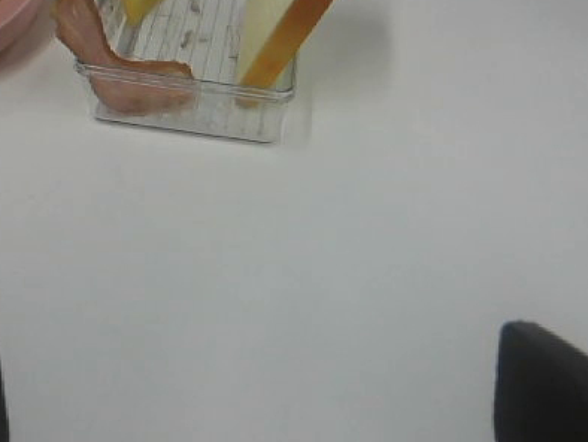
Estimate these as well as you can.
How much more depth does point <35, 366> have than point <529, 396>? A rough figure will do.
251 millimetres.
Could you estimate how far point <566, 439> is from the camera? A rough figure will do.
103 millimetres.
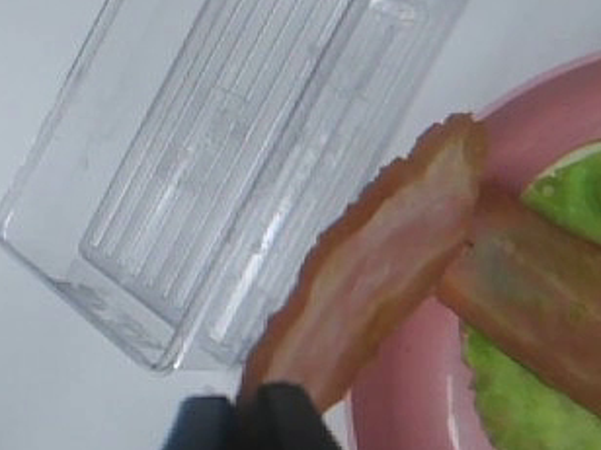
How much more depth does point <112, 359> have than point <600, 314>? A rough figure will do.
148 millimetres.
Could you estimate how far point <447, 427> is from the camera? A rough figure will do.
345 millimetres.
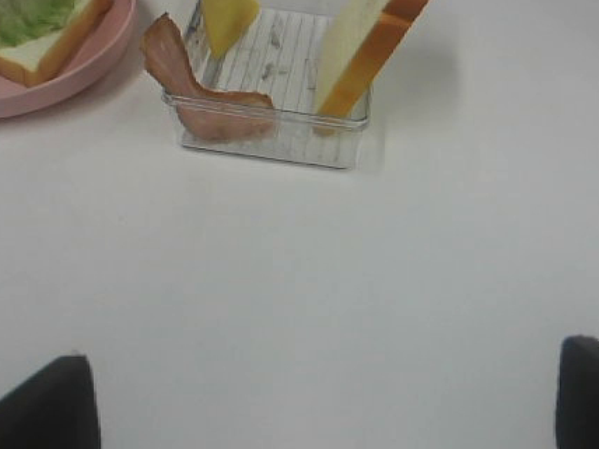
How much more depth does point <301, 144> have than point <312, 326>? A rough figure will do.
68 millimetres.
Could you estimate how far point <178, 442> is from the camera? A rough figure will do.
353 millimetres.
